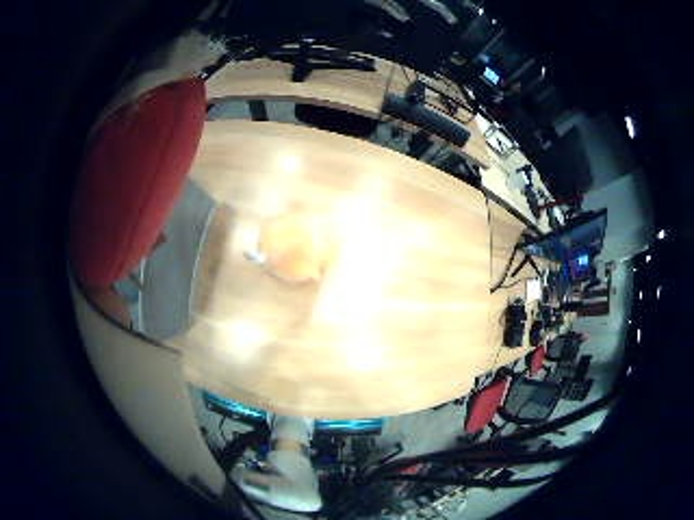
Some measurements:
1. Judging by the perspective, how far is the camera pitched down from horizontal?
80 degrees.
